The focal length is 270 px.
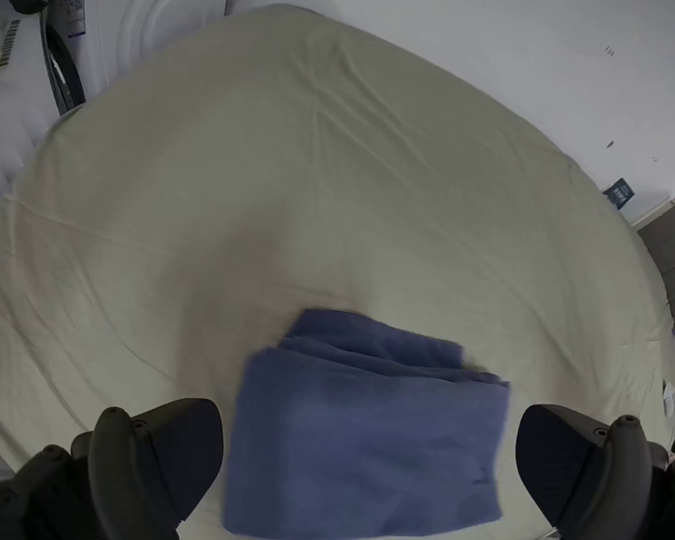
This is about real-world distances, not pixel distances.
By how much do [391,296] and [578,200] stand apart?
0.73 metres

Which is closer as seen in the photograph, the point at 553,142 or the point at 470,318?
the point at 470,318

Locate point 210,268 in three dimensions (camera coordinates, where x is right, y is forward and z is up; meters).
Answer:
(-0.107, 0.215, 0.002)

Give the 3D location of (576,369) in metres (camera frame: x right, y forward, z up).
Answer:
(0.350, 0.277, -0.148)

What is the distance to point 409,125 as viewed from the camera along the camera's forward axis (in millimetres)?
388

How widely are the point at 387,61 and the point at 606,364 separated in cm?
80.5

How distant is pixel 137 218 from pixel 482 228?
402mm

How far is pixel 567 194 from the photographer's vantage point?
1.723 ft

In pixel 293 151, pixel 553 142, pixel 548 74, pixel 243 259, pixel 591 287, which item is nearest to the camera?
pixel 243 259

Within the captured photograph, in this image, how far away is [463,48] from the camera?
64.1cm

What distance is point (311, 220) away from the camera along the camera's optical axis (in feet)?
0.85

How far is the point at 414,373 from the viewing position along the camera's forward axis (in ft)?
0.65

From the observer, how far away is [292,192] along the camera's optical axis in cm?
26.8

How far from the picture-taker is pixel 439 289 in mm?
266

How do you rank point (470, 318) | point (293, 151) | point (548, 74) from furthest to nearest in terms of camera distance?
point (548, 74)
point (293, 151)
point (470, 318)

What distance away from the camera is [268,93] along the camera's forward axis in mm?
333

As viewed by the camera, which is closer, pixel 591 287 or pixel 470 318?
pixel 470 318

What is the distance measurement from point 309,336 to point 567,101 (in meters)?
1.18

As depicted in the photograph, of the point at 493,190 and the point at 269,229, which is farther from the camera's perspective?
the point at 493,190

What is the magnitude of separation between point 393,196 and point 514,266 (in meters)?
0.19

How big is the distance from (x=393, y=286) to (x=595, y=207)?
89.2 centimetres

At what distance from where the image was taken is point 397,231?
282 mm

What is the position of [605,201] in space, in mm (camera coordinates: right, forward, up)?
(1070, 707, 297)
